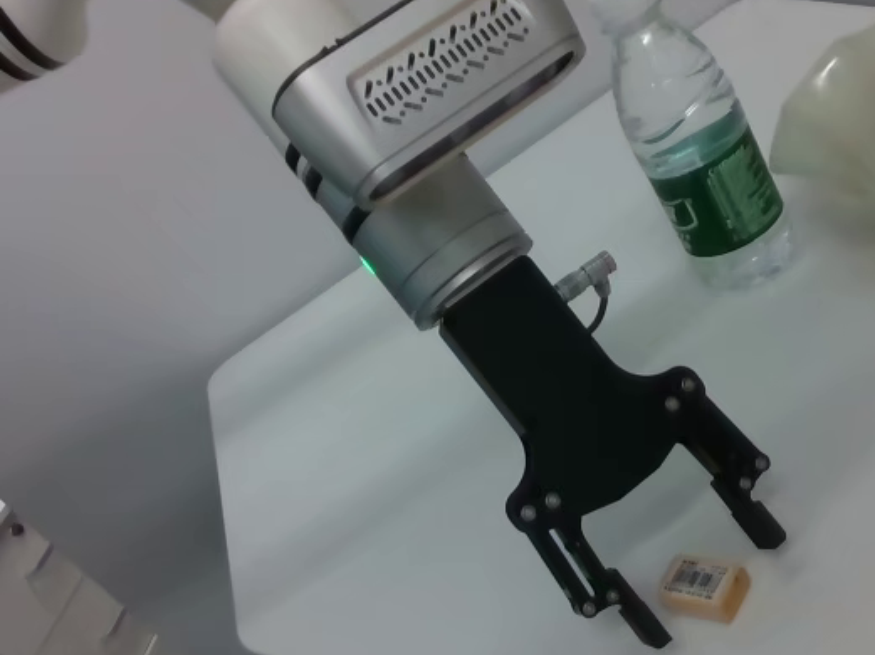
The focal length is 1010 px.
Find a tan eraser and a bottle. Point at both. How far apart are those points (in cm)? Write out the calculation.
Tan eraser: pixel (704, 585), depth ≈ 40.3 cm
Bottle: pixel (692, 148), depth ≈ 52.6 cm
Offset across the image ≈ 20.1 cm
Depth offset = 52.6 - 40.3 = 12.3 cm
Distance = √(offset across the image² + depth offset²) = √(20.1² + 12.3²) = 23.6 cm
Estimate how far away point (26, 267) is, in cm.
83.1
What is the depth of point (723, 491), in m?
0.40
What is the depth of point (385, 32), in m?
0.31
